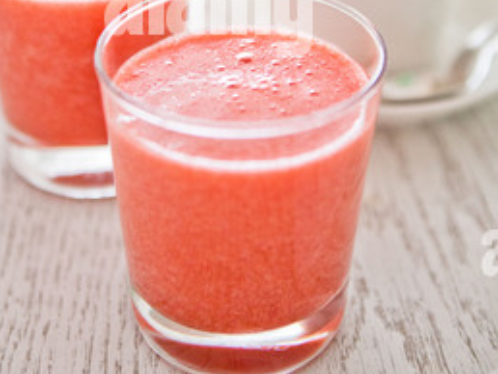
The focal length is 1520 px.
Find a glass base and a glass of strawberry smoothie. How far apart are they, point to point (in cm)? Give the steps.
Glass base: at (240, 346), depth ≈ 47.0 cm
Glass of strawberry smoothie: at (240, 168), depth ≈ 44.8 cm
Offset across the image ≈ 5.7 cm
Depth offset = 47.0 - 44.8 = 2.2 cm
Distance = √(offset across the image² + depth offset²) = √(5.7² + 2.2²) = 6.1 cm
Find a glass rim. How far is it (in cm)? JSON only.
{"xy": [242, 126], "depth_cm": 44.2}
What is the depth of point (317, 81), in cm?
48.5
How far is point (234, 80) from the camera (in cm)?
48.2
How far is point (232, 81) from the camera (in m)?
0.481
